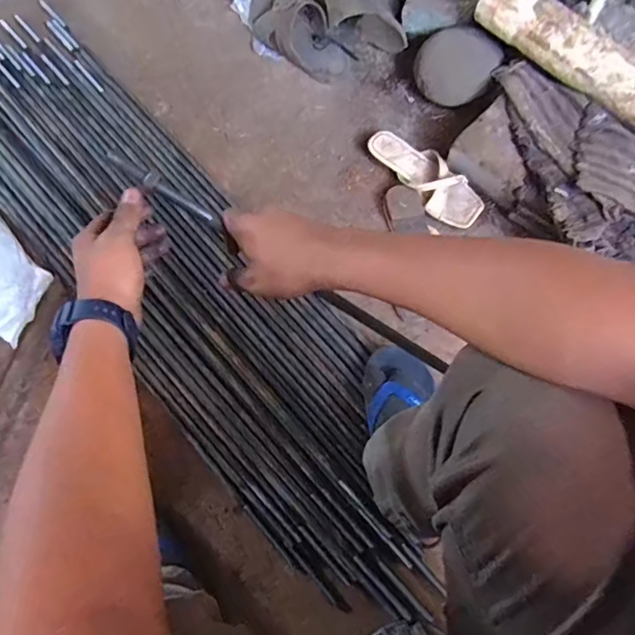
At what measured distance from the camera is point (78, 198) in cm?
86.6

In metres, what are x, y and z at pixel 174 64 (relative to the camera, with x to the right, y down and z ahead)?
(-0.299, -0.530, 1.026)

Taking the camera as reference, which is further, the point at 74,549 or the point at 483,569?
the point at 483,569

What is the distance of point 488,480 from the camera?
0.297 m

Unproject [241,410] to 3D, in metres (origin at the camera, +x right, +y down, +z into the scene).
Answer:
(-0.113, 0.139, 0.730)

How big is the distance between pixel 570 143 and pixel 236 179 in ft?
1.923

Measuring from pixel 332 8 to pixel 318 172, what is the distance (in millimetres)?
363

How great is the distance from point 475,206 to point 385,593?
0.641 m

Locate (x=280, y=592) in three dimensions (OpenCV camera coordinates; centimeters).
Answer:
(-5.1, 37.8, 67.4)

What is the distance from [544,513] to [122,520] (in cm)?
23.2

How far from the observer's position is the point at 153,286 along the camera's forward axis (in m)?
0.809

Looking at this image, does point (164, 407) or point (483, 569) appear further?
point (164, 407)

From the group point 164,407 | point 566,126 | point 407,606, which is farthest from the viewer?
point 566,126

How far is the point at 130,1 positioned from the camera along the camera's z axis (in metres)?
1.083

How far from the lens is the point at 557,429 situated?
0.277 meters

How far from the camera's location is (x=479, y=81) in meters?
0.954

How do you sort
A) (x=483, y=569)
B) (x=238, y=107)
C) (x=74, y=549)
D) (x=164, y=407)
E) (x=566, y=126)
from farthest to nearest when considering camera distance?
(x=238, y=107) > (x=566, y=126) > (x=164, y=407) > (x=483, y=569) > (x=74, y=549)

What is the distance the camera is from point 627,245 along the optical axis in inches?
30.52

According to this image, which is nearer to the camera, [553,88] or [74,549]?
[74,549]

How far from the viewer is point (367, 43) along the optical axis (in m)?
1.030

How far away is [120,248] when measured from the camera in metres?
0.394

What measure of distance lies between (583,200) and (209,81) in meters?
0.750

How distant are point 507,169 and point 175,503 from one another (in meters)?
0.752
